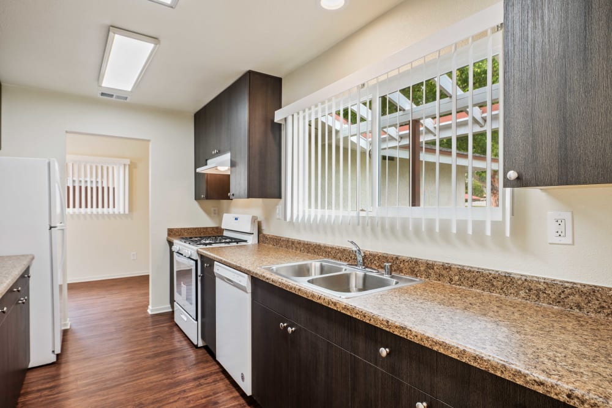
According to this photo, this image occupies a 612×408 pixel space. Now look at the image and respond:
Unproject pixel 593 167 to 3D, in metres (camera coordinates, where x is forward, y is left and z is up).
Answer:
(0.87, -0.76, 0.10)

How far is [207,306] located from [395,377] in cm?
191

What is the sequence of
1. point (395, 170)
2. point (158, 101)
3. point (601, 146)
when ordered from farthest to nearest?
point (158, 101) > point (395, 170) > point (601, 146)

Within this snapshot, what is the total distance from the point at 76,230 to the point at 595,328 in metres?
6.09

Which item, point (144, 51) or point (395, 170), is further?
point (144, 51)

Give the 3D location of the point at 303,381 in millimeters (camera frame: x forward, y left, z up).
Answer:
(1564, 10, -841)

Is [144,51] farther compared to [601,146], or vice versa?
[144,51]

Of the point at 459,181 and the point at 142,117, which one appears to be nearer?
the point at 459,181

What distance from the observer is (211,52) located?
2.43 metres

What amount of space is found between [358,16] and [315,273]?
5.32 feet

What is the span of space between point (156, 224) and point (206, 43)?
7.35ft

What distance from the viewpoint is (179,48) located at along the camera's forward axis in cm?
235

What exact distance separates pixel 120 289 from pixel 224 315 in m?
3.23

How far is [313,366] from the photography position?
4.92ft

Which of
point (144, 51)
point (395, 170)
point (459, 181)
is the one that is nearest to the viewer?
point (459, 181)

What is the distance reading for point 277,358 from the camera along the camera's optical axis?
1757 millimetres

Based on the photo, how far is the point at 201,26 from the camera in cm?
208

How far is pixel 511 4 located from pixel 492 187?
0.68 m

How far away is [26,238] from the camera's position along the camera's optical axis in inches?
96.7

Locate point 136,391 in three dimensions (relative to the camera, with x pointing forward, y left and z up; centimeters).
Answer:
(219, 112, -124)

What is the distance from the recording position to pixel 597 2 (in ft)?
2.87

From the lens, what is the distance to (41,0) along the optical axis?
70.3 inches

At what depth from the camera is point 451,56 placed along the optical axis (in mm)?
1512
